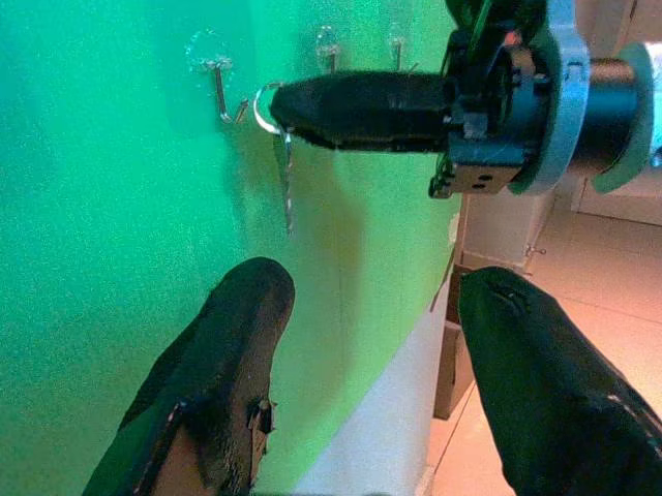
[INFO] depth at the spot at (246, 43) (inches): 7.0
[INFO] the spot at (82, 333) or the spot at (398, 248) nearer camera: spot at (82, 333)
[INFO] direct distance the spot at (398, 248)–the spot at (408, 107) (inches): 9.8
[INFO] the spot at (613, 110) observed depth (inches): 5.8
